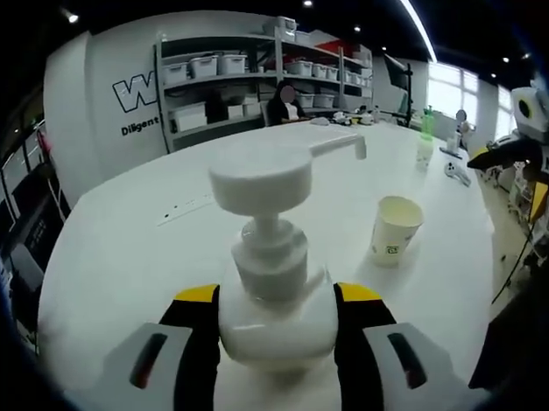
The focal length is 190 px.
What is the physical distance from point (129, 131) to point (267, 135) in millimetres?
2076

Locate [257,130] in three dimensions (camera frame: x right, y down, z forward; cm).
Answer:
(-10.8, -48.0, 112.0)

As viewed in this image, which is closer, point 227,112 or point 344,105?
point 227,112

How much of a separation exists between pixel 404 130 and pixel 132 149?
10.284 ft

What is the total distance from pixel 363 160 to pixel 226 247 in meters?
0.559

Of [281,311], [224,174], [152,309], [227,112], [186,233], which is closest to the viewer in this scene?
[224,174]

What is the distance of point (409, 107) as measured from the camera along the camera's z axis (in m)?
1.416

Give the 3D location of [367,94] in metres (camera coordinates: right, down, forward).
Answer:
(2.207, -2.663, 3.455)

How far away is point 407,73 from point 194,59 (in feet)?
7.825

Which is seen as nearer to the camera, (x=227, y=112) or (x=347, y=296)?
(x=347, y=296)

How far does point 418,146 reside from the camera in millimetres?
529

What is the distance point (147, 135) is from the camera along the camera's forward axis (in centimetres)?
190.1

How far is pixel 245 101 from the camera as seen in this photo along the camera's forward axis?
2329mm

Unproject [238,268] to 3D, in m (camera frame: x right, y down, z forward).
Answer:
(-0.017, 0.029, 0.081)

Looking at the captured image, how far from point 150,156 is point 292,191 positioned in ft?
8.910

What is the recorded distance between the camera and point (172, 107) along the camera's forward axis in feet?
6.237

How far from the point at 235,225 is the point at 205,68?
6.912 ft

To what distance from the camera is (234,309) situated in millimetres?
84

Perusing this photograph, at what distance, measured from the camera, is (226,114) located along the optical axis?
2.336 meters

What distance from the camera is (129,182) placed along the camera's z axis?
607 mm

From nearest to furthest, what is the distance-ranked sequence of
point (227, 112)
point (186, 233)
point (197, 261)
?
point (197, 261) < point (186, 233) < point (227, 112)

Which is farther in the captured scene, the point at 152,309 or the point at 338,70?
the point at 338,70

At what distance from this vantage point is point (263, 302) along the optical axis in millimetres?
87
